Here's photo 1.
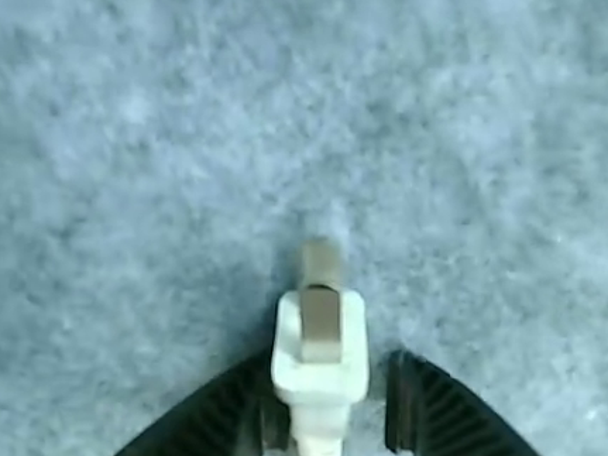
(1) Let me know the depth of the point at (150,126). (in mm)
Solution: 119 millimetres
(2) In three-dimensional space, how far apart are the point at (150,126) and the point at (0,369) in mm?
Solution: 61 millimetres
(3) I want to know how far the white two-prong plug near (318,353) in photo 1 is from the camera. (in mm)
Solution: 109 millimetres
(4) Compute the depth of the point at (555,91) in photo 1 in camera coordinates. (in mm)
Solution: 118 millimetres
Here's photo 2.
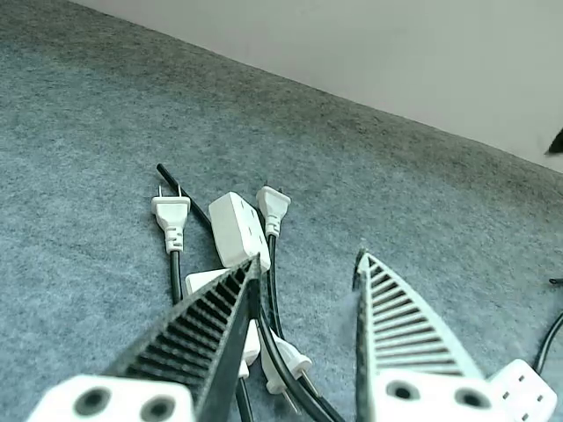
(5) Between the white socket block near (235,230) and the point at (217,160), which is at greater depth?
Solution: the point at (217,160)
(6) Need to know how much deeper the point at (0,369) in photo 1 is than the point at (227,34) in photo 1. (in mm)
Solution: 21 millimetres
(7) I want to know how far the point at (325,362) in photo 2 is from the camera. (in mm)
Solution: 207 millimetres
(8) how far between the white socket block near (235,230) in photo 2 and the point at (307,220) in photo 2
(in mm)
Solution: 76 millimetres
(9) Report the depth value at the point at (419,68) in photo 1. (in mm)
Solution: 116 millimetres
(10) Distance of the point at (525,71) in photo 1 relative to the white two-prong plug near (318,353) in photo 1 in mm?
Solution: 64 millimetres
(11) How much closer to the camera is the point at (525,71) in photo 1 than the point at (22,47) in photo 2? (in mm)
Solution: 219 millimetres
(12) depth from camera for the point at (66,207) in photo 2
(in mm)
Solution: 232 millimetres
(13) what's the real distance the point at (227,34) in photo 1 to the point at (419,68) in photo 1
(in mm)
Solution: 35 millimetres
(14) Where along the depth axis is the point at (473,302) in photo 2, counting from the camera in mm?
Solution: 268 millimetres
